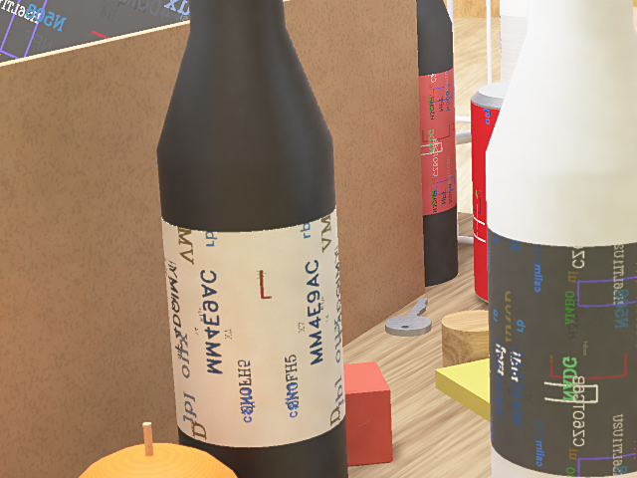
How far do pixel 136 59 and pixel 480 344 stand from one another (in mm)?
213

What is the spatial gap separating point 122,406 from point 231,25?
164 millimetres

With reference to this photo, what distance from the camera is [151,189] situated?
0.569 meters

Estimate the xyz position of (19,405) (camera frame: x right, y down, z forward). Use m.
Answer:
(-0.103, 0.057, 0.512)

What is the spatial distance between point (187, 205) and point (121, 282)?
0.264 ft

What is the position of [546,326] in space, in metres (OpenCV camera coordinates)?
(0.070, 0.027, 0.459)

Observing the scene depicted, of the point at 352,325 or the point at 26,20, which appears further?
the point at 352,325

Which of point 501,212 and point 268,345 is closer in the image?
point 501,212

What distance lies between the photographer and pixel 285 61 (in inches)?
19.19

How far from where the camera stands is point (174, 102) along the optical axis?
49.3 cm

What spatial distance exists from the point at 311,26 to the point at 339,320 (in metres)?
0.193

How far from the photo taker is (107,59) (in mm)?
538

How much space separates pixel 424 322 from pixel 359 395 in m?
0.170

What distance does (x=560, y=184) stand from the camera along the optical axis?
445 millimetres

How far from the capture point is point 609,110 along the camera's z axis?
0.444m

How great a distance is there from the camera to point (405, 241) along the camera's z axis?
0.770 metres

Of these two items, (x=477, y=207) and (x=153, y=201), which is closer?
(x=153, y=201)

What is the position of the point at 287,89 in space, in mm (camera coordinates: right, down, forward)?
(-10, -49, 486)

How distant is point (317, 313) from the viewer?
0.501 m

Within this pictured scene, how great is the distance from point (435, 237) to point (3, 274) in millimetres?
349

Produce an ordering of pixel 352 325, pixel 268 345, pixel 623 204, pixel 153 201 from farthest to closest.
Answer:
pixel 352 325
pixel 153 201
pixel 268 345
pixel 623 204

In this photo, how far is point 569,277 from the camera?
0.451m

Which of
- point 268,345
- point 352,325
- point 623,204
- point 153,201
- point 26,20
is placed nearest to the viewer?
point 623,204
